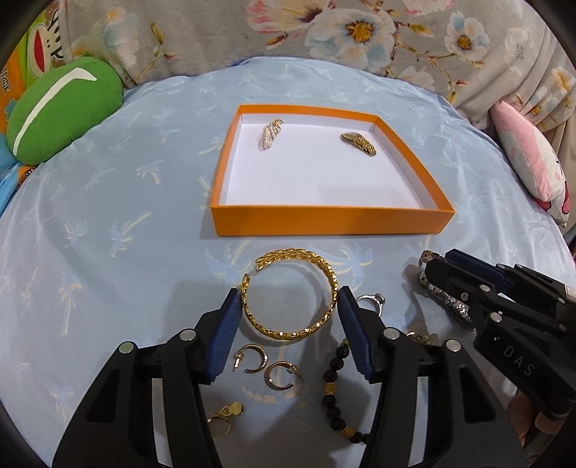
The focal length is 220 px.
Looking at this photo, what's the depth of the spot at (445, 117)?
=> approximately 43.8 centimeters
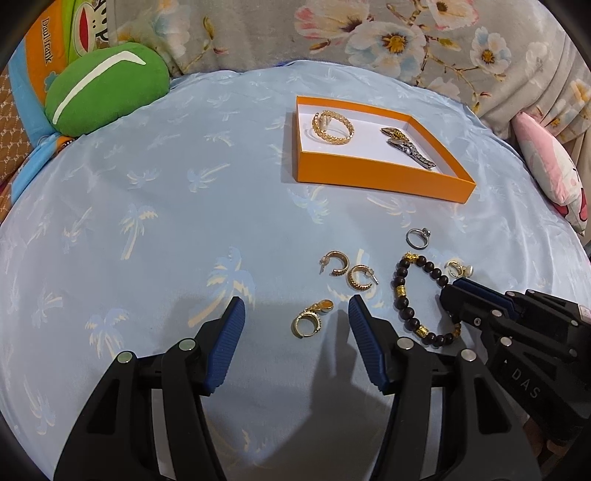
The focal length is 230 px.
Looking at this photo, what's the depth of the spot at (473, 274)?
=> approximately 15.3 centimeters
